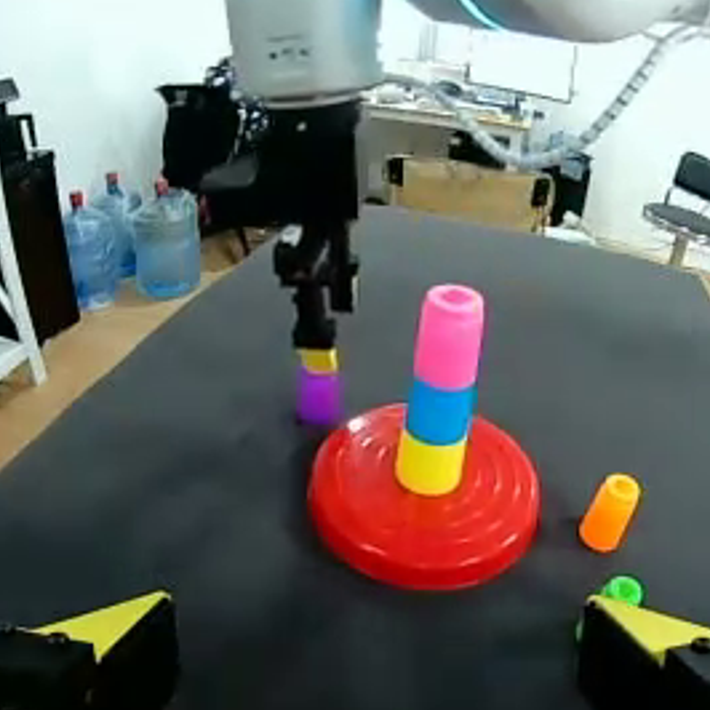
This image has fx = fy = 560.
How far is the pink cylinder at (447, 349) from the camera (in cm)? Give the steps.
Real size ≈ 6.1 cm
Edge pixels: (442, 387), (456, 287)
Size in the image = √((456 − 442)² + (387 − 287)²) = 101 px
Depth = focal length × real size ÷ size in the image = 560 × 6.1 ÷ 101 = 33.8 cm
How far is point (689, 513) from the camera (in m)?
0.419
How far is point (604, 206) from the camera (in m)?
2.705
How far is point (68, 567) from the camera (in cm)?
33.6
